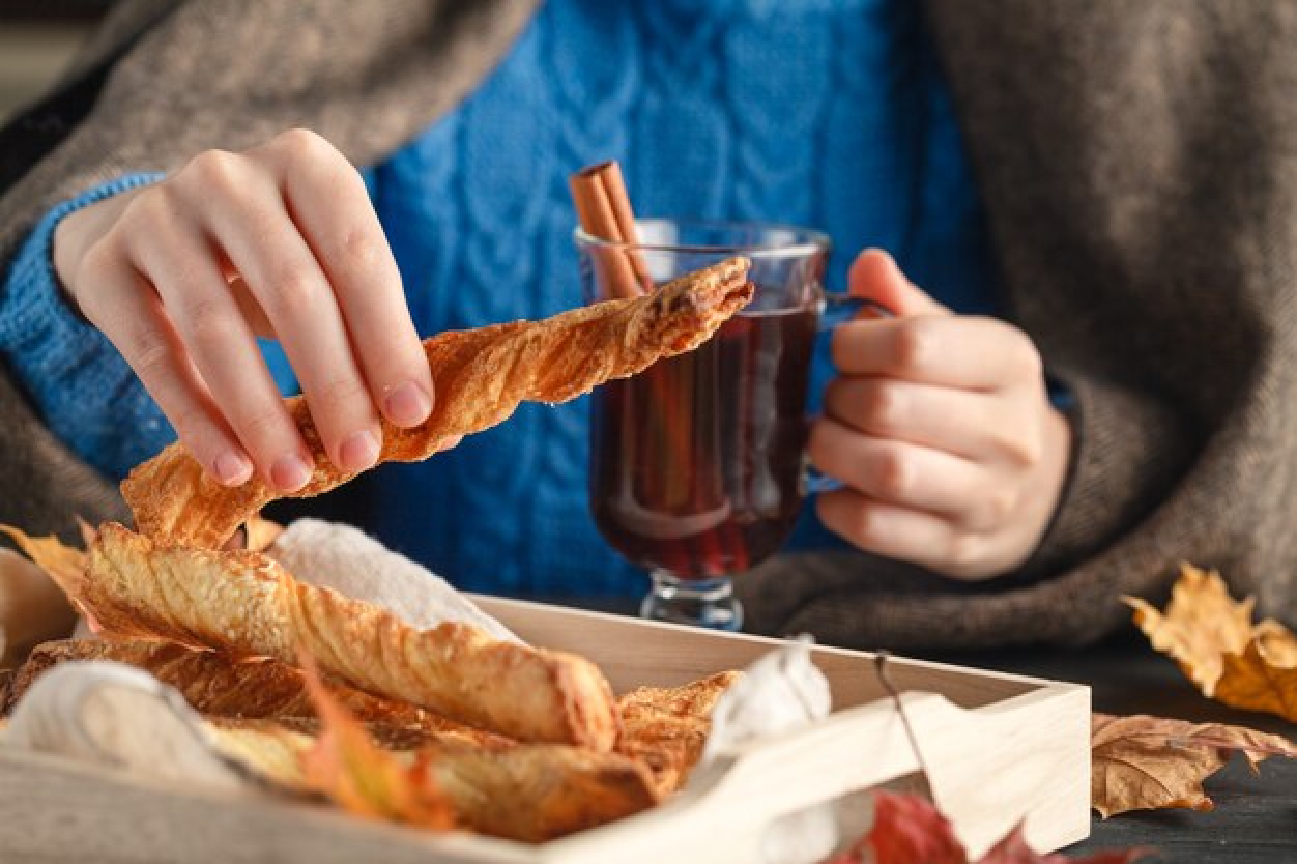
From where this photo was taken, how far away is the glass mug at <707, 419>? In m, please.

0.941

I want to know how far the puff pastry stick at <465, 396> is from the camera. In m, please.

0.749

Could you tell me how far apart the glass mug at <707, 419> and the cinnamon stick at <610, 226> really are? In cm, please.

7.8

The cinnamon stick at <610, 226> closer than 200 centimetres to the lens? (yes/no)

Yes.

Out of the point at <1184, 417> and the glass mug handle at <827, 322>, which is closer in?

glass mug handle at <827, 322>

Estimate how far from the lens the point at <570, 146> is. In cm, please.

131.2

